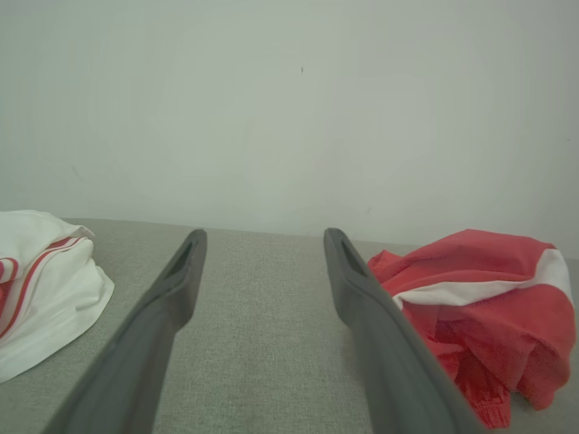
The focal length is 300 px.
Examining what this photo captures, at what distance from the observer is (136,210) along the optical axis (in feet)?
1.891

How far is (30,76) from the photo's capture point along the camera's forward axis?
467 mm

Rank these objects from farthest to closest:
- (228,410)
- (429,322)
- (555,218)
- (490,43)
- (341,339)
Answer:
1. (555,218)
2. (490,43)
3. (341,339)
4. (429,322)
5. (228,410)

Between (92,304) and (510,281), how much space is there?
344 millimetres

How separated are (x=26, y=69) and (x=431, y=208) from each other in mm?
825

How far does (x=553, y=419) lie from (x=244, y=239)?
1.169 feet

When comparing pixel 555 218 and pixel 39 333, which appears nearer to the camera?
pixel 39 333

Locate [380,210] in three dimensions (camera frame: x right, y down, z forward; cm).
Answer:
(19.4, -1.3, 64.7)

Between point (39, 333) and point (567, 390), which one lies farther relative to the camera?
point (567, 390)

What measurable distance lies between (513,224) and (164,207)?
0.775 metres

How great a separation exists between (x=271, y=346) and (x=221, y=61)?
47.3 cm

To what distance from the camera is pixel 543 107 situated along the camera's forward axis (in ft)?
1.998

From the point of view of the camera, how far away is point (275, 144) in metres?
0.569

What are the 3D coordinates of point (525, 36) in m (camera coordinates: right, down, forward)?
(0.425, -0.326, 0.555)

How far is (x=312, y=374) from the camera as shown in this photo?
22.7cm

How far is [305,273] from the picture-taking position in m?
0.356

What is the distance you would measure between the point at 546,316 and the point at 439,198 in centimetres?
48.8

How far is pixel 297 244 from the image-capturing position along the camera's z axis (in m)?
0.430

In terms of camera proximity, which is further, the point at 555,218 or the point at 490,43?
the point at 555,218

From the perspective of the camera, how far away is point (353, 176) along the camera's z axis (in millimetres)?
613

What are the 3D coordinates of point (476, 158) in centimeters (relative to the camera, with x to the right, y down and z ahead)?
(38.3, -11.9, 63.1)

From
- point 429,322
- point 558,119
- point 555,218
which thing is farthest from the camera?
point 555,218

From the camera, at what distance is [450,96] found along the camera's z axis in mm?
580
